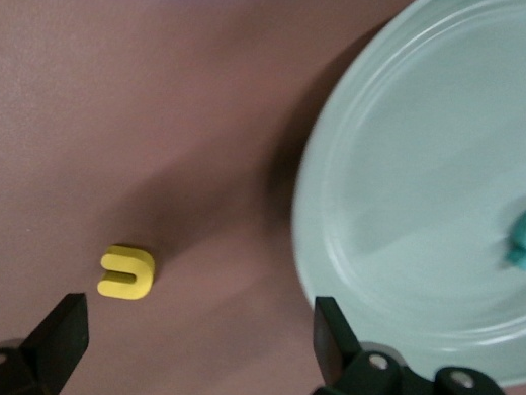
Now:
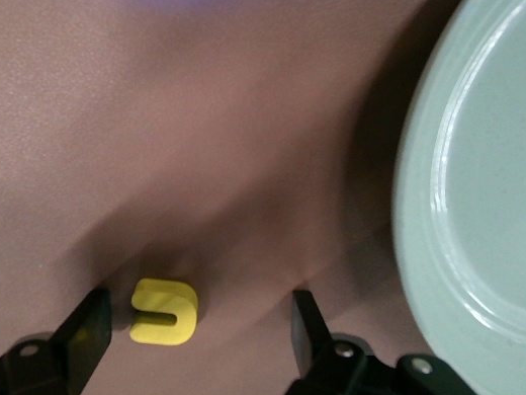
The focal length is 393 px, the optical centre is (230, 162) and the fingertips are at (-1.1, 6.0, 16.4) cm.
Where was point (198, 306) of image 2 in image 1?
[154, 269]
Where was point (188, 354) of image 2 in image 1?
[143, 307]
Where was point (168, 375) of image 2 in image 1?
[126, 324]
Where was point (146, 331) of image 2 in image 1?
[110, 287]
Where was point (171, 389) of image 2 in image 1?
[127, 336]
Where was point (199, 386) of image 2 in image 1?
[151, 334]
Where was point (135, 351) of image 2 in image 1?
[100, 302]
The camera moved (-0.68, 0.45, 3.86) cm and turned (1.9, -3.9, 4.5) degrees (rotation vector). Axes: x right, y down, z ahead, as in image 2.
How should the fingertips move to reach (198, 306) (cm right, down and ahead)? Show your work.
Same point in image 1: (154, 269)
Lens distortion: small
With the camera's turn undone = (154, 269) rotated by (-1.9, 3.9, -4.5) degrees = (190, 287)
Parallax in y = 287 - 306 = -19 px
Pixels from centre = 287 - 162 = 125 px
Depth = (focal length * move down - pixels from centre * move ahead) / parallax = (393 * 0.45 - 125 * 3.86) / (-19) = (176.85 - 482.5) / (-19) = -305.65 / (-19) = 16.1 cm
Right of the camera = (x - centre x) * depth / focal length = (198 - 230) * 16.1 / 393 = -1.3 cm
Down from the camera = (y - centre y) * depth / focal length = (306 - 162) * 16.1 / 393 = 5.9 cm
From the fingertips = (right, down, depth) - fingertips = (-1.3, 5.9, 16.1) - (-1.1, 6.0, 16.4) = (-0.2, -0.1, -0.3) cm
Is that point where the fingertips would close? yes
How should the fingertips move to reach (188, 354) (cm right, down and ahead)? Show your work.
Same point in image 1: (143, 307)
Lens distortion: small
With the camera's turn undone = (143, 307) rotated by (-1.9, 3.9, -4.5) degrees = (182, 326)
Parallax in y = 326 - 354 = -28 px
Pixels from centre = 326 - 162 = 164 px
Depth = (focal length * move down - pixels from centre * move ahead) / parallax = (393 * 0.45 - 164 * 3.86) / (-28) = (176.85 - 633.04) / (-28) = -456.19 / (-28) = 16.3 cm
Right of the camera = (x - centre x) * depth / focal length = (188 - 230) * 16.3 / 393 = -1.7 cm
Down from the camera = (y - centre y) * depth / focal length = (354 - 162) * 16.3 / 393 = 8.0 cm
From the fingertips = (right, down, depth) - fingertips = (-1.7, 8.0, 16.3) - (-1.1, 6.0, 16.4) = (-0.6, 2.0, -0.1) cm
Is that point where the fingertips would close? no
